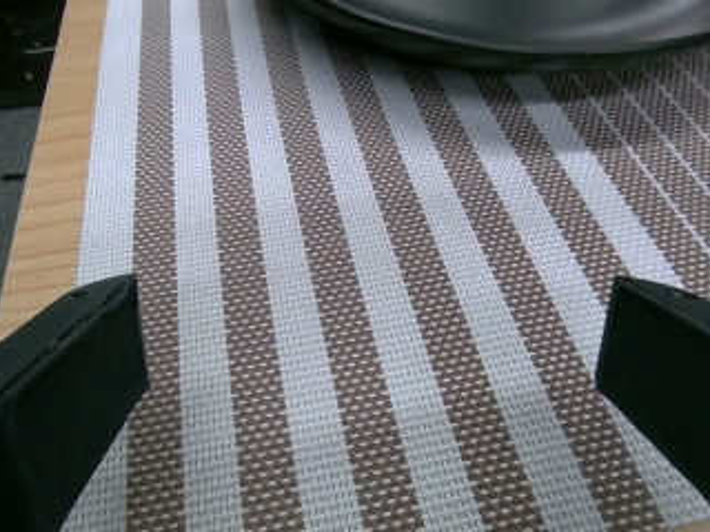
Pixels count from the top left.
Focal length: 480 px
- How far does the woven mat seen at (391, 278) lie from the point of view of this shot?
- I'd estimate 4.8in.
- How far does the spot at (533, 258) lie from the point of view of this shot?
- I'd estimate 5.0in.
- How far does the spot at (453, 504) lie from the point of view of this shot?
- I'd estimate 3.7in.
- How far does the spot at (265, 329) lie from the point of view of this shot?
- I'd estimate 4.5in.
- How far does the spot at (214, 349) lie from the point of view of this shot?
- I'd estimate 4.4in.
